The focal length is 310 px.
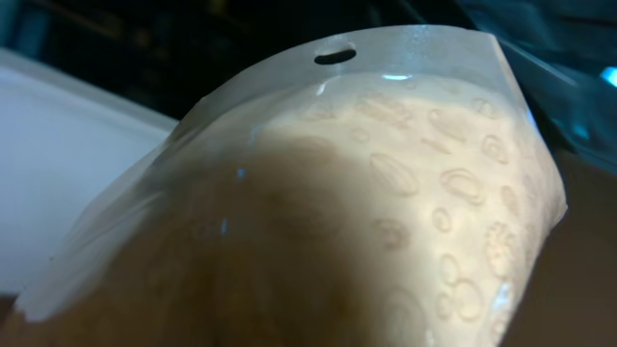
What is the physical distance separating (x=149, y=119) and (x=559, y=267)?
1.05 m

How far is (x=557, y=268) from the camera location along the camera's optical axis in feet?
2.77

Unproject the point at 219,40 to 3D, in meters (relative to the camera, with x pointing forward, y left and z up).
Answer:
(0.529, 0.155, 0.225)

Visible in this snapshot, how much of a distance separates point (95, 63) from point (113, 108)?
8.2 centimetres

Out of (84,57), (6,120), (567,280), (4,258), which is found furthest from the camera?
(567,280)

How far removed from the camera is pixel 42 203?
0.46 meters

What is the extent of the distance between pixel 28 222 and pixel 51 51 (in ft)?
0.83

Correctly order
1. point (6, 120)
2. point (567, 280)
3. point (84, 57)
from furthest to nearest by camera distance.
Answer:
point (567, 280) > point (84, 57) > point (6, 120)

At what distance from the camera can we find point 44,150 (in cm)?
42.8

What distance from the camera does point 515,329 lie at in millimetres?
830

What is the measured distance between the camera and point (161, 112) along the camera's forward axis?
51.8 cm

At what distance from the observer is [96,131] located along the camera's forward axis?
43.9 centimetres

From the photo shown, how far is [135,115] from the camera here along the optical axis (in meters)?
0.46

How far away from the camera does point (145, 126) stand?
0.47 metres

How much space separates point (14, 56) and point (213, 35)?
0.859 feet

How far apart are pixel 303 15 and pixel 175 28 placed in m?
0.22

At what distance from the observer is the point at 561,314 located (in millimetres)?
825

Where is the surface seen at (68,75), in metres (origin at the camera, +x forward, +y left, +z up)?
(0.427, 0.333, 0.135)

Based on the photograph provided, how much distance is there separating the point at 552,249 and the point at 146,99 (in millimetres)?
1051

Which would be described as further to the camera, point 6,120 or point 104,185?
point 104,185

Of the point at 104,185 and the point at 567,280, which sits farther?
the point at 567,280

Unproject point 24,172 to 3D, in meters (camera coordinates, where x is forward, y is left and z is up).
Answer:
(0.432, 0.399, 0.002)

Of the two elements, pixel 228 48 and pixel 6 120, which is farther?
pixel 228 48
